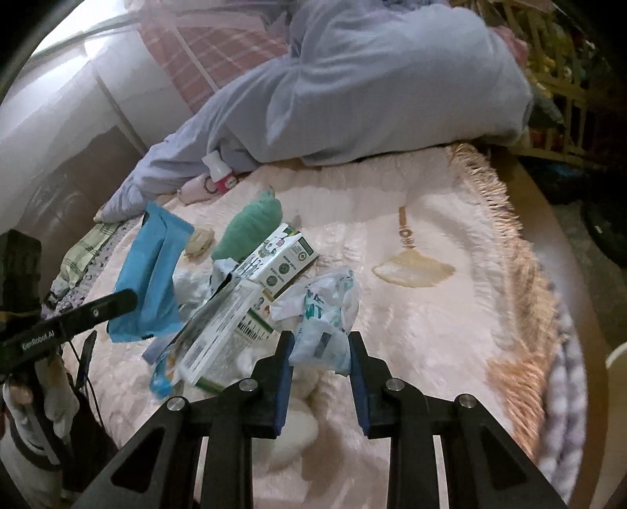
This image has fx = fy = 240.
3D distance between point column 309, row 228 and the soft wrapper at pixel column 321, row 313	20.4 centimeters
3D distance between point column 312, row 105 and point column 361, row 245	17.3 centimeters
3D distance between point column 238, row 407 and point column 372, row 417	4.2 centimeters
